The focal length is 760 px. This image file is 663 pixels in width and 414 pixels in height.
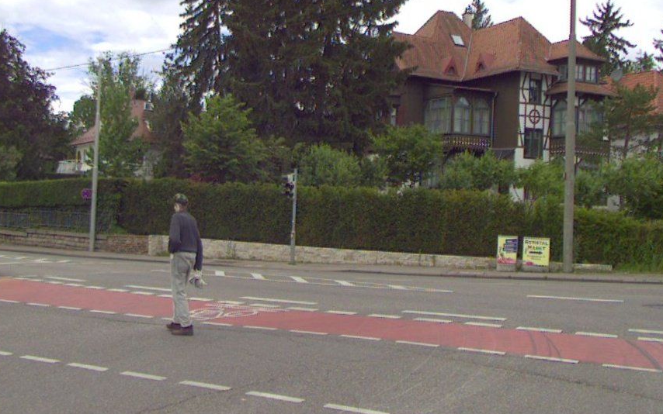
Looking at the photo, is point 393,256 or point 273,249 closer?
point 393,256

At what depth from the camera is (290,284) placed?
15.2 m

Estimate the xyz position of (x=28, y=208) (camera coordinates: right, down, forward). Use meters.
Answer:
(-15.43, 0.10, 37.23)

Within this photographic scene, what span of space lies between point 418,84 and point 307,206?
1106 inches

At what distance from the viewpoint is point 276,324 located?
9.66m

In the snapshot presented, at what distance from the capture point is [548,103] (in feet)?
178

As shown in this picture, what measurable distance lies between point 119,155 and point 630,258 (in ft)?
162

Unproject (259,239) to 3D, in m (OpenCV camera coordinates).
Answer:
(-2.89, 1.24, 30.10)

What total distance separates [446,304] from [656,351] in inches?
157

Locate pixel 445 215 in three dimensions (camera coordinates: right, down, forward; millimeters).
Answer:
(3917, 318, 27983)

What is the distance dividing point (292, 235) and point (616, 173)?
1696 centimetres

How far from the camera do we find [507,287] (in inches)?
624

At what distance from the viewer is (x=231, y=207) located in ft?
102

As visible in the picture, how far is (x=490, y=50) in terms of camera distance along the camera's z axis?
185 feet

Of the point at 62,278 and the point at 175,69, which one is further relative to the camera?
the point at 175,69

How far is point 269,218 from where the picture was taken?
99.4ft

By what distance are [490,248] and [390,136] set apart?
37.8ft

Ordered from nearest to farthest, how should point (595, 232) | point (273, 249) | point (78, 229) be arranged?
point (595, 232), point (273, 249), point (78, 229)

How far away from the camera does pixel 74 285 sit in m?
13.8

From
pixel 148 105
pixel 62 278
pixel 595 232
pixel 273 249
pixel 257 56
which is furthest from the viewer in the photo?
pixel 148 105

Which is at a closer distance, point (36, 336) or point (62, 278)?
point (36, 336)

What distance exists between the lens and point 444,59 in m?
57.0

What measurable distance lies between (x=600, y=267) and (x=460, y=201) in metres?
4.97
